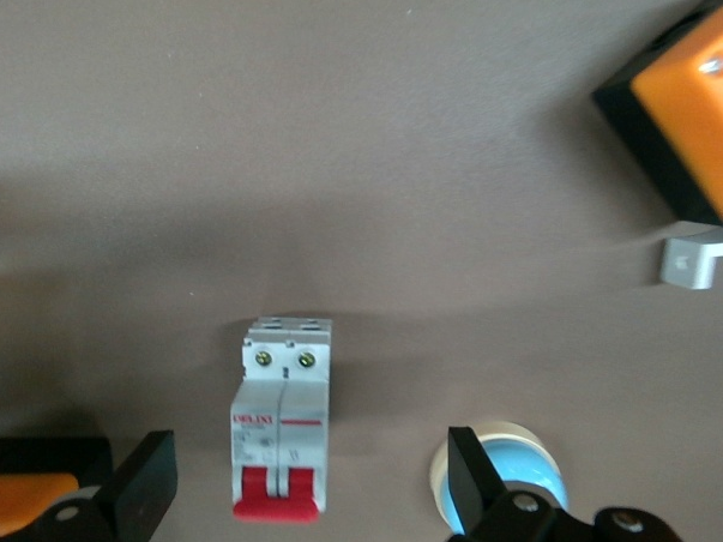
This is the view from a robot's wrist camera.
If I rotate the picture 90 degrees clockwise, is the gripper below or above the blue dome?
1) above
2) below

1) above

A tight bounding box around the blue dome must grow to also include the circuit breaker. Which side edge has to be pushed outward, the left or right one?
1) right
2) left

2) left

